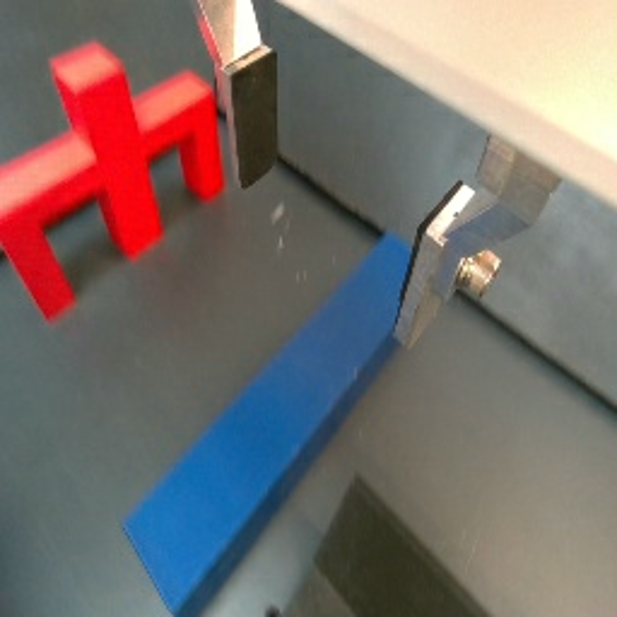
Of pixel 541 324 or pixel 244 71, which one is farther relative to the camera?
pixel 541 324

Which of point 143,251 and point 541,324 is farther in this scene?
point 143,251

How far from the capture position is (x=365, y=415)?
0.229m

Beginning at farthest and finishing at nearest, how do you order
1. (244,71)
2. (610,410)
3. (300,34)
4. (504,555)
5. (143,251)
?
(300,34) > (143,251) > (610,410) > (504,555) > (244,71)

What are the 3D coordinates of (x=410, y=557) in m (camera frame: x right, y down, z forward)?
(0.046, 0.078, 0.159)

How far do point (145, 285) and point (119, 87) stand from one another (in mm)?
99

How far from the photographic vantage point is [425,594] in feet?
0.513

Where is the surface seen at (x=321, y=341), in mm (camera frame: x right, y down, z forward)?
(11, 12, 210)

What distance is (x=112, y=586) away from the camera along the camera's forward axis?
0.588 ft

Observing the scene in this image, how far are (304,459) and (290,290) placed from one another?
4.18 inches

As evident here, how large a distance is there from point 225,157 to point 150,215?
98 millimetres

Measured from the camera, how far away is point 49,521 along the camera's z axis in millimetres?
192

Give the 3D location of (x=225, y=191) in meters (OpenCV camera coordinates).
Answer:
(-0.066, -0.078, 0.327)

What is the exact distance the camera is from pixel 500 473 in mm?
214

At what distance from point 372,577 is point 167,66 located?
36.0 cm

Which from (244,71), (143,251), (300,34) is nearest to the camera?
(244,71)

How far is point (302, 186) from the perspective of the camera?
33.4 cm

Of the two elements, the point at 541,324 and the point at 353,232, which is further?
the point at 353,232

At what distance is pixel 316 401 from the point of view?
191 mm

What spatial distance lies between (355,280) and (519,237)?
0.121 m

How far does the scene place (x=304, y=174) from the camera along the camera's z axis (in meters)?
0.334

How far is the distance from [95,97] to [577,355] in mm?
318

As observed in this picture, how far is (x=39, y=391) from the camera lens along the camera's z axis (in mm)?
228
